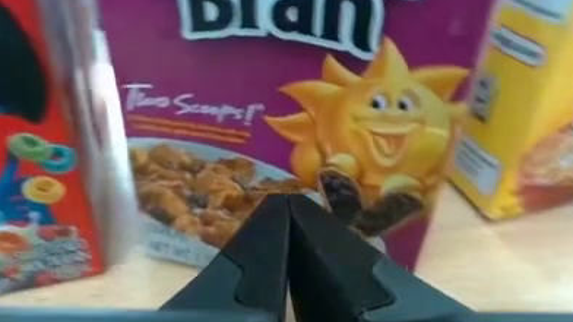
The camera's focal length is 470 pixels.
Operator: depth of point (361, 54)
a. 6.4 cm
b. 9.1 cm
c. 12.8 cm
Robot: b
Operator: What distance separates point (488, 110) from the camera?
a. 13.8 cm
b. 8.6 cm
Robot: a
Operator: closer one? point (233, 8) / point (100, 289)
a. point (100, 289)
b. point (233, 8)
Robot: b
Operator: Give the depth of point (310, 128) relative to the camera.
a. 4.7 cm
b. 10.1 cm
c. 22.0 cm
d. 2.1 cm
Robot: b
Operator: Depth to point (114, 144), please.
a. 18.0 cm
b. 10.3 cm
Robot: a
